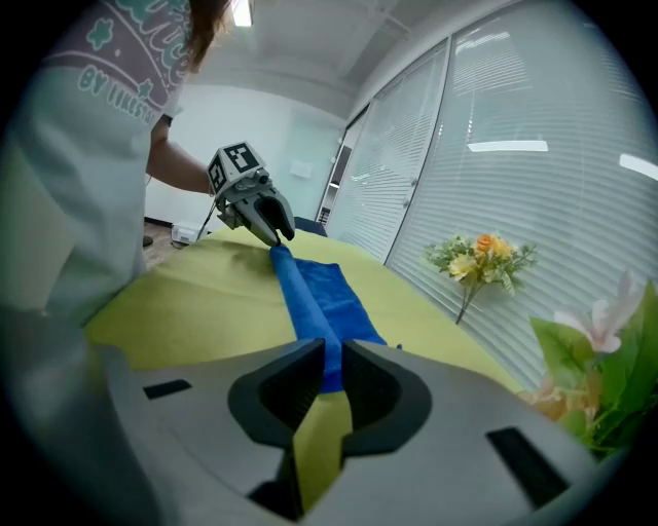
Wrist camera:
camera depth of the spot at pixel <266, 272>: 0.259 meters
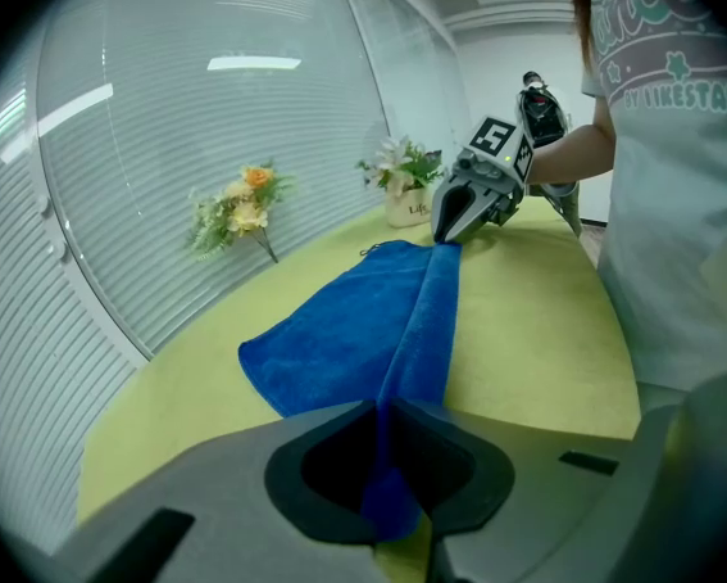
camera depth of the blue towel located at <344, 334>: 0.183 meters
